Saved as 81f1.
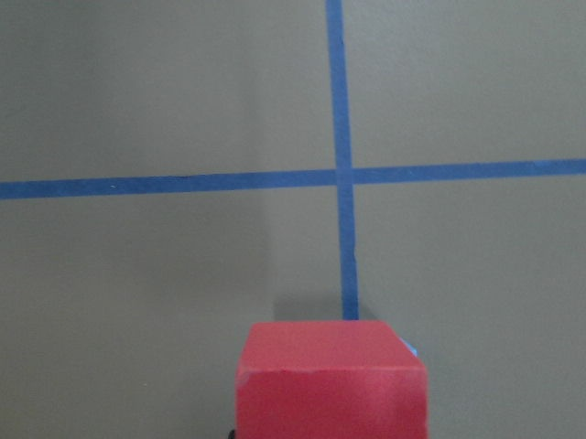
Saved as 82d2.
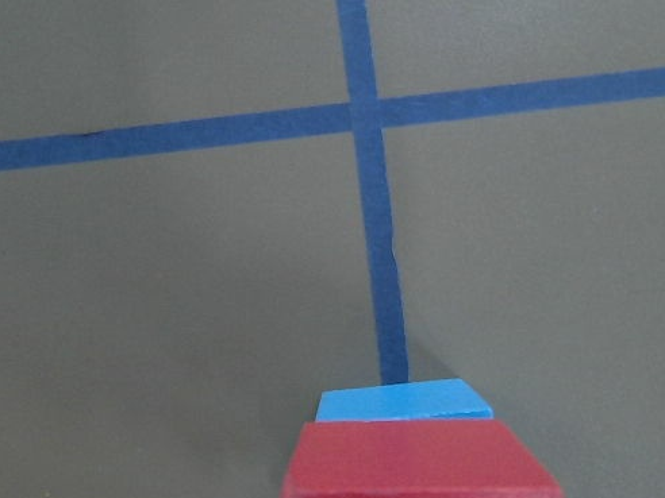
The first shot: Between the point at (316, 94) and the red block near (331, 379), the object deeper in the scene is the point at (316, 94).
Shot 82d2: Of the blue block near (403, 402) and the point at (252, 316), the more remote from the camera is the point at (252, 316).
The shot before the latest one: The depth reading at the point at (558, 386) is 261 mm.
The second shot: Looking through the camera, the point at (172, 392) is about 216 mm away.
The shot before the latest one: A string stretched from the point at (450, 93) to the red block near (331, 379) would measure 190 mm.
